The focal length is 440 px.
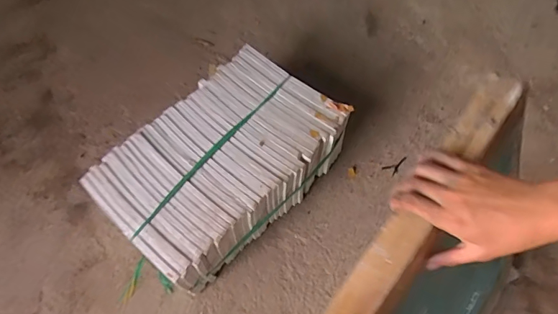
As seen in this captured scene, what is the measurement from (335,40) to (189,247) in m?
0.623

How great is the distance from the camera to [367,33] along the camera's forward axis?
3.558 feet

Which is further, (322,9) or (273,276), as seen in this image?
(322,9)

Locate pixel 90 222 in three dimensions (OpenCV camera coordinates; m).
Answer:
(-0.387, 0.133, 0.908)

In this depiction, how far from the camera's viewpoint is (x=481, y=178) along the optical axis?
1.295 feet

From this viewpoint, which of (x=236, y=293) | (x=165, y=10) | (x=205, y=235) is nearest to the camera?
(x=205, y=235)

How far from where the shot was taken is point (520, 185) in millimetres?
380

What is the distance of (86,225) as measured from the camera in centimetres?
90.5

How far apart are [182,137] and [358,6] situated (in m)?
0.591

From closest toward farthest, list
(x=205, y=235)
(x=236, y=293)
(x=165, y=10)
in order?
(x=205, y=235), (x=236, y=293), (x=165, y=10)

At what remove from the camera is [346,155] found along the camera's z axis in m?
0.951

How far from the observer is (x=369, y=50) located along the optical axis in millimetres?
1069

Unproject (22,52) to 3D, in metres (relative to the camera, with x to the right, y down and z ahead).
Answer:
(-0.642, -0.262, 1.109)

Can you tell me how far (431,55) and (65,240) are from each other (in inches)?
35.03

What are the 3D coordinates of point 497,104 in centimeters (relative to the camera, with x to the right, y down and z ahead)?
(22.2, -5.4, 45.0)

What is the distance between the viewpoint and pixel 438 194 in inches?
15.70

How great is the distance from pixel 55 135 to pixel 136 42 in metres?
0.290

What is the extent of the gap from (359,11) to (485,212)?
0.834 metres

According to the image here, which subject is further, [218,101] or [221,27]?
[221,27]

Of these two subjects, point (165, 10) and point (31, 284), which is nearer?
point (31, 284)

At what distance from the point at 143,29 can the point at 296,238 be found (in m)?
0.633

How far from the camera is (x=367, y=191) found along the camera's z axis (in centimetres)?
90.6

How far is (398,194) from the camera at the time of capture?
42.4cm
